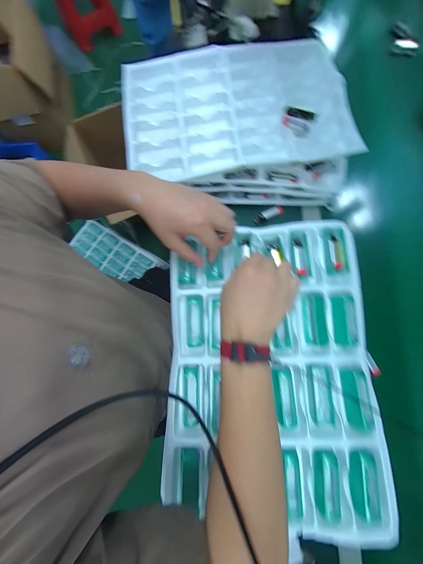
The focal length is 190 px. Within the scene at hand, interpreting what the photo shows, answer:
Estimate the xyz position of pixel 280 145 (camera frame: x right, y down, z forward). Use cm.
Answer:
(14.1, -28.0, 39.2)

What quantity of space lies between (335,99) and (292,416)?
609 mm

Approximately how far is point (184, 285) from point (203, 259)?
56mm

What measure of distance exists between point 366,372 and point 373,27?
116.8cm

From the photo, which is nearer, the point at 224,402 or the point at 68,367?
the point at 68,367

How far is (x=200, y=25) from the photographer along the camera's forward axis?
0.422 m

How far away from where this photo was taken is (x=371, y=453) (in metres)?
0.269

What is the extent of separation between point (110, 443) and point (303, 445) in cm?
25.5

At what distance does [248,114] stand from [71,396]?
58.0cm

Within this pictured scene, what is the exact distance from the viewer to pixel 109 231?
1.049 m

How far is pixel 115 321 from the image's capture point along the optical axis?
276 mm

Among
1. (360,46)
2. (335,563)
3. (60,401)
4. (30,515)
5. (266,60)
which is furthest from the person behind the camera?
(360,46)

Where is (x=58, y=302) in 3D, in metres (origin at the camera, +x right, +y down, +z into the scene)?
(-0.167, 0.022, 0.209)

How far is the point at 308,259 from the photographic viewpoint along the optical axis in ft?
1.061

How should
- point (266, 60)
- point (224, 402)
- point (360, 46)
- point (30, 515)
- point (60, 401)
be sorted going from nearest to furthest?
point (30, 515) → point (60, 401) → point (224, 402) → point (266, 60) → point (360, 46)

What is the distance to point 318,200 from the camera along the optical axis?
17.40 inches

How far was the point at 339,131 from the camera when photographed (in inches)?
15.25

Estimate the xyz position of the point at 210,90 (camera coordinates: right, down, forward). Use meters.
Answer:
(-0.002, -0.425, 0.423)

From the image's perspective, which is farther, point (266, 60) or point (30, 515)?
point (266, 60)

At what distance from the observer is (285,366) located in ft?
0.974

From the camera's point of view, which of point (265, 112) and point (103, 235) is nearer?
point (265, 112)

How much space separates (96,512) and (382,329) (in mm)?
642

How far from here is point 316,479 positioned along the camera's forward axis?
269mm
